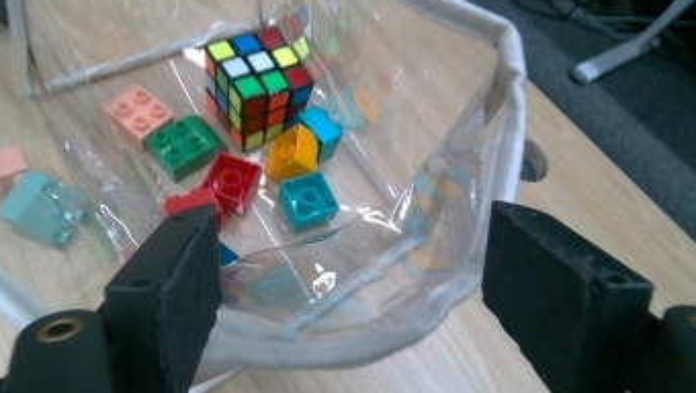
Q: Tell which is farther away: the surface at x=263, y=226 or the surface at x=645, y=152.
A: The surface at x=645, y=152.
Q: Tell me the distance from the viewpoint to the surface at x=520, y=381. Round it. Say it as you would aloud.
A: Thirty-one centimetres.
Q: Depth estimate for the surface at x=314, y=263, please. Round it. Say it as you would aloud.
A: Thirty centimetres.
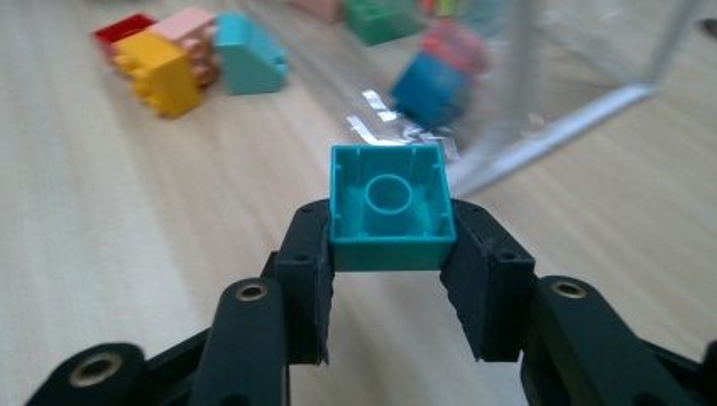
Q: Tell which is farther away: the surface at x=178, y=362 or the surface at x=665, y=210.
A: The surface at x=665, y=210.
Q: Tell me the distance from the viewpoint to the surface at x=596, y=95. Round it. Say it as you would aloud.
A: Twenty-three centimetres.
Q: Depth estimate for the surface at x=609, y=379, please. Round it. Say it as you would aloud.
A: Five centimetres.
